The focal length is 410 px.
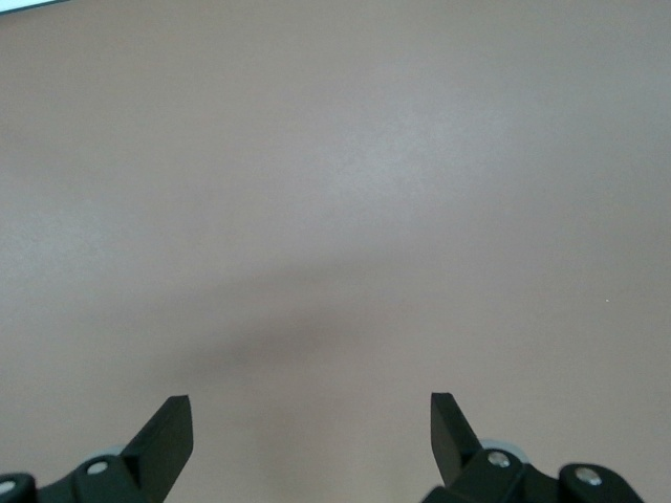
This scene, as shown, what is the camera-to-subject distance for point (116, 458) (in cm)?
10.8

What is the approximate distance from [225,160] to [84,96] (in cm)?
22.8

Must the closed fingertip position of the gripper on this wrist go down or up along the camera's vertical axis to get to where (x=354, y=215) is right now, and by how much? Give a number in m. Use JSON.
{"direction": "up", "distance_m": 0.116}

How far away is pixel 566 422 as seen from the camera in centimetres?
63.0

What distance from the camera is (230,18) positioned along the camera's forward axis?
0.57 metres

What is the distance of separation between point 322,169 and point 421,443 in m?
0.45

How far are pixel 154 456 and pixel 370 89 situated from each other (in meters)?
0.56

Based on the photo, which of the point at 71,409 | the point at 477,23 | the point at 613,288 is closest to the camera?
the point at 477,23

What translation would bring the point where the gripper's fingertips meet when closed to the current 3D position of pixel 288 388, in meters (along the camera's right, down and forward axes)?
(-0.066, 0.151, 0.469)

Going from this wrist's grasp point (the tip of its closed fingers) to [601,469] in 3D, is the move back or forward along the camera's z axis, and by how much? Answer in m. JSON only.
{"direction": "back", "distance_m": 0.066}

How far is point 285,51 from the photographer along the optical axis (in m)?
0.58

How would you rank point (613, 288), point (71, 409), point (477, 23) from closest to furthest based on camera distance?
point (477, 23)
point (613, 288)
point (71, 409)

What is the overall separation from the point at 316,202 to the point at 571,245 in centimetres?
38.5

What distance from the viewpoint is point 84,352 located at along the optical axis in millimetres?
633

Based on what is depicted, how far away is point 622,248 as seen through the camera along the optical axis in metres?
0.60

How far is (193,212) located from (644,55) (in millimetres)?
685

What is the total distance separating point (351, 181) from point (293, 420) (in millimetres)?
383

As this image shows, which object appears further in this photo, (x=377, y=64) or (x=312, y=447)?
(x=312, y=447)

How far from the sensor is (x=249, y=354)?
2.060 ft

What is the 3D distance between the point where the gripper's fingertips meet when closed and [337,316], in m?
0.46

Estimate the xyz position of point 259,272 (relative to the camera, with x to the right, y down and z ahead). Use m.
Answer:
(-0.118, 0.030, 0.614)

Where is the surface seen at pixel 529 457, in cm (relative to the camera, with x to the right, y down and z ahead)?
(30.4, 32.4, 63.7)

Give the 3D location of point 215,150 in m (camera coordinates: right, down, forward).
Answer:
(-0.180, -0.151, 0.595)

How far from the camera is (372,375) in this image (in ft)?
2.06

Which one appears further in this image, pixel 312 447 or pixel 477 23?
pixel 312 447

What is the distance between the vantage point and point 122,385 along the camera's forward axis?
2.093 feet
